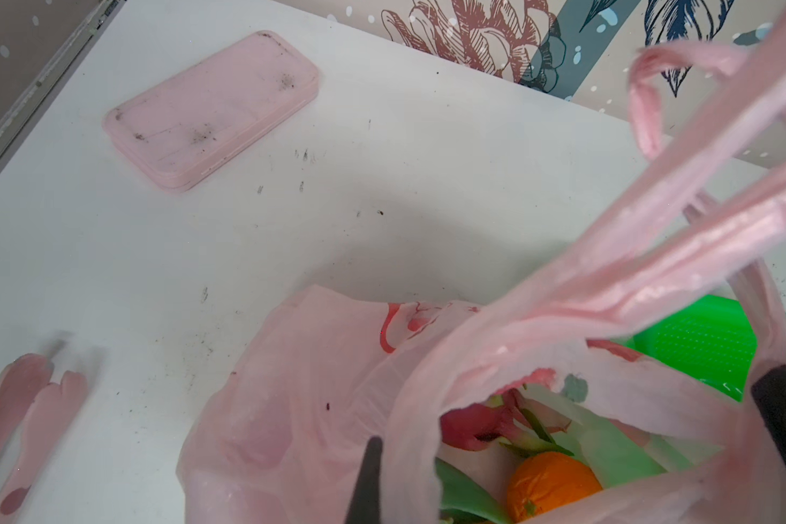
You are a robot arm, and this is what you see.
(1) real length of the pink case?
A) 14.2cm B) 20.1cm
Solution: B
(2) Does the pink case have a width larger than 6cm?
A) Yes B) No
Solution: A
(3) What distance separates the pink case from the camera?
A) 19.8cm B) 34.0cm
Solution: B
